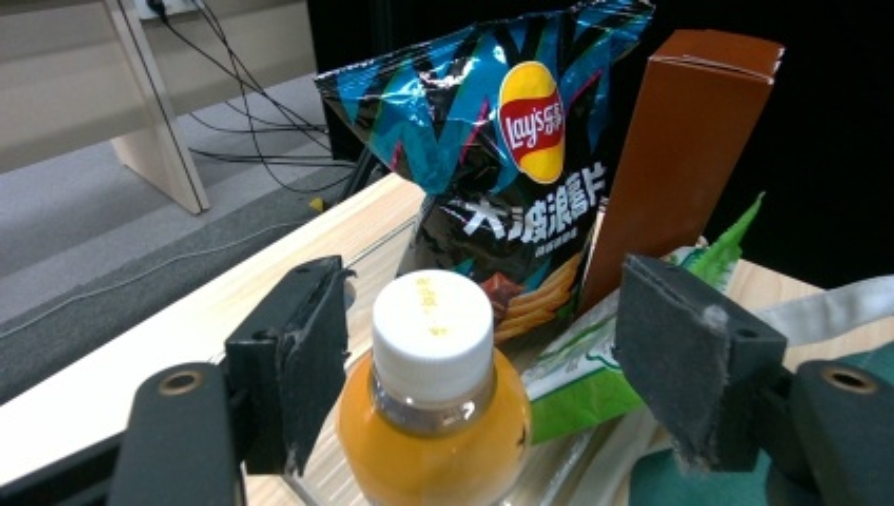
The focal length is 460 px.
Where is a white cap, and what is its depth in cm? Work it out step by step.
Pixel: (433, 313)
Endpoints: (433, 270), (433, 401)
Apparent span = 401 − 270 = 131 px
Real span ≈ 3.2 cm
Depth = focal length × real span ÷ apparent span = 460 × 3.2 ÷ 131 = 11.2 cm
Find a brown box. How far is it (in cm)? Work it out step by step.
Pixel: (705, 87)
Endpoints: (622, 158), (720, 191)
Apparent span = √((720 − 622)² + (191 − 158)²) = 103 px
Real span ≈ 4.6 cm
Depth = focal length × real span ÷ apparent span = 460 × 4.6 ÷ 103 = 20.5 cm
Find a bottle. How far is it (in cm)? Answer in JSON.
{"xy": [433, 426], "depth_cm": 11.6}
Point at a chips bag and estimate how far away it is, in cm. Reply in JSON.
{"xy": [473, 108], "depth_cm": 19.6}
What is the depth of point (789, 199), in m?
0.889
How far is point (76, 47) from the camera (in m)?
1.092
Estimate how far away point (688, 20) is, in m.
0.849
